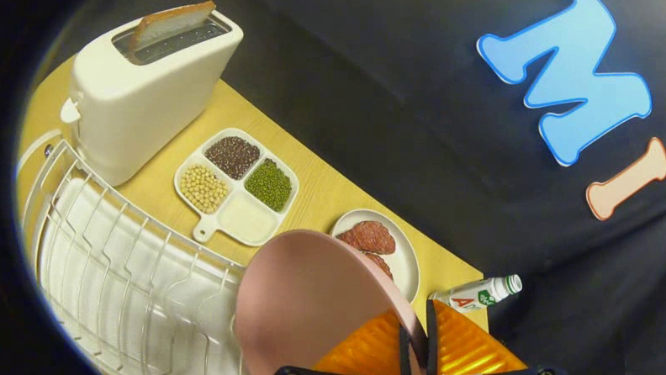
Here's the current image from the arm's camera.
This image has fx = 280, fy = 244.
- the surface at (x=521, y=36) to the surface at (x=291, y=188) straight line: 0.488 meters.
- shallower of the surface at (x=351, y=76) and the surface at (x=439, y=320): The surface at (x=439, y=320).
- lens-to-surface at (x=291, y=188) distance: 0.454 meters.
- Distance (the surface at (x=439, y=320), the surface at (x=587, y=92)): 0.550 meters.
- measured depth of the surface at (x=309, y=227): 0.447 meters.
- depth of the surface at (x=521, y=36): 0.315 meters.
- the surface at (x=309, y=227) / the surface at (x=285, y=304) distance: 0.219 meters.
